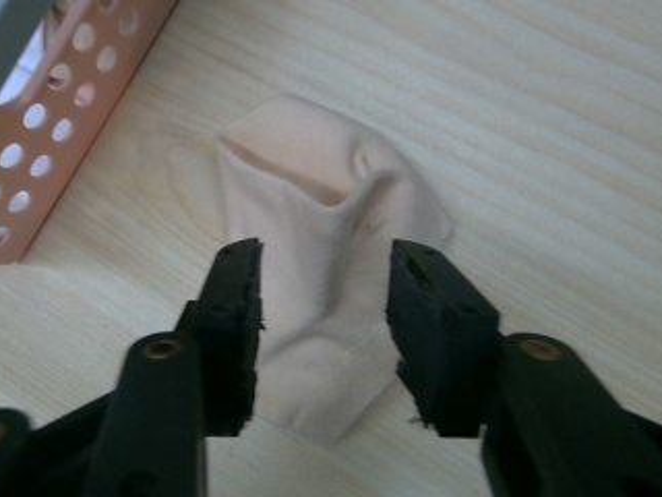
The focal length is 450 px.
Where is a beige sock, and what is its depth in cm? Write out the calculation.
Position in the image: (325, 193)
Endpoints: (319, 108), (365, 407)
Span in the image = √((365 - 319)² + (407 - 108)²) = 303 px
True span ≈ 11.4 cm
Distance = focal length × true span / span in the image = 450 × 11.4 / 303 = 16.9 cm
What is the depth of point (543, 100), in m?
0.166
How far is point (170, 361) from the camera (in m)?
0.067
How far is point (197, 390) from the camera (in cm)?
6.2
